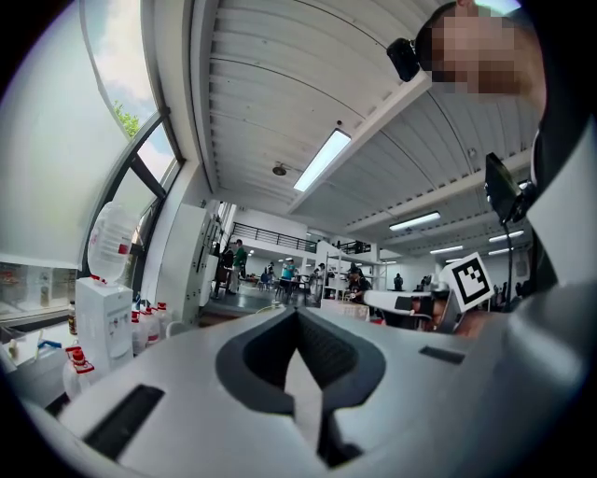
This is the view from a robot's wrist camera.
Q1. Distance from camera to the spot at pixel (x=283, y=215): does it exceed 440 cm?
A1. No.

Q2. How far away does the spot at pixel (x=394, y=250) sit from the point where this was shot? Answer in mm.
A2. About 4255 mm.

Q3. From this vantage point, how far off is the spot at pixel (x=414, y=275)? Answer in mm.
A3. About 4185 mm.

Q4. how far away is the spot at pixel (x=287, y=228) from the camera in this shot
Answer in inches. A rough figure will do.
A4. About 207 in.

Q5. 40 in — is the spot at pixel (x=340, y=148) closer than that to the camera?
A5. No.

